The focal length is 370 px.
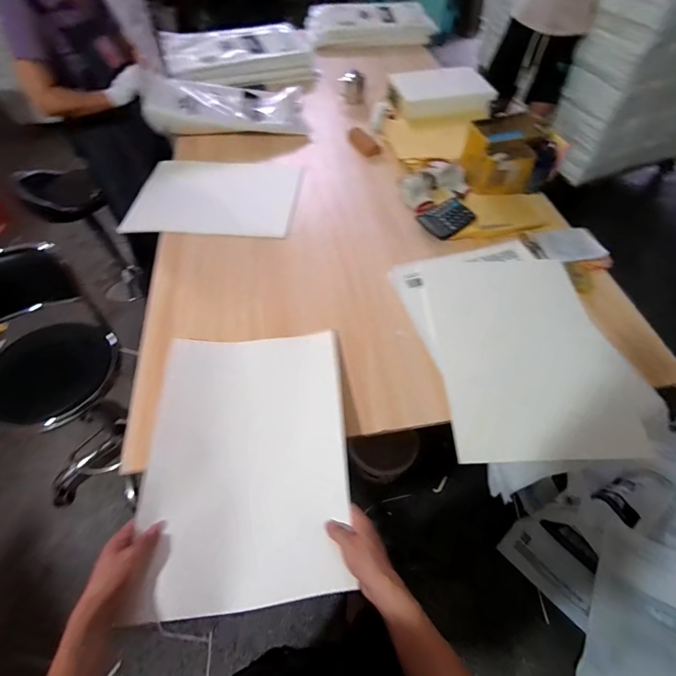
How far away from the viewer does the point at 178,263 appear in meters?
1.018

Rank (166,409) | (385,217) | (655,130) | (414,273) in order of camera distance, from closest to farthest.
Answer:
(166,409)
(414,273)
(385,217)
(655,130)

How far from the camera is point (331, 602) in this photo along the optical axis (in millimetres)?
1251

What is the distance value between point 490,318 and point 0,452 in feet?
6.323

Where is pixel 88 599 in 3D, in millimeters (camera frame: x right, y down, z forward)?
(-333, 348, 492)

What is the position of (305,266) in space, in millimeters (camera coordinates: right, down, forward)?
(-89, -198, 1025)

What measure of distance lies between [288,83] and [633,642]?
97.42 inches

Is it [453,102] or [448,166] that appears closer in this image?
[448,166]

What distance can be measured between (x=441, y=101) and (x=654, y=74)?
1.166 meters

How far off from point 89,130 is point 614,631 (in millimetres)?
2495

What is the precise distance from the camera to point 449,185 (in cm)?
117.6

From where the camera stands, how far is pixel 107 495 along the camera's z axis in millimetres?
1425

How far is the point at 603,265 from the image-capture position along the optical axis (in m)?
0.988

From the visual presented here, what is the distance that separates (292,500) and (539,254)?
0.868m

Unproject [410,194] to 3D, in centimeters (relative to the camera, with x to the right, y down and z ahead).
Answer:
(22.7, -45.2, 116.0)

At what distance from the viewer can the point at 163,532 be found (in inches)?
24.01

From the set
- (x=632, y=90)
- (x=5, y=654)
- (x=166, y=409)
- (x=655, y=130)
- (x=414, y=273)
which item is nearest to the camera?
(x=166, y=409)

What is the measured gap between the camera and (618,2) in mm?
1714

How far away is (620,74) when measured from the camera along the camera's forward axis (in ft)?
5.737

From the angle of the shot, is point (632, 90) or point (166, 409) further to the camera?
point (632, 90)

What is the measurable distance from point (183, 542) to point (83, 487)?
1104 mm

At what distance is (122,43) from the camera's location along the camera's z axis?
1.319 meters

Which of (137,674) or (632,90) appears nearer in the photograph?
(137,674)
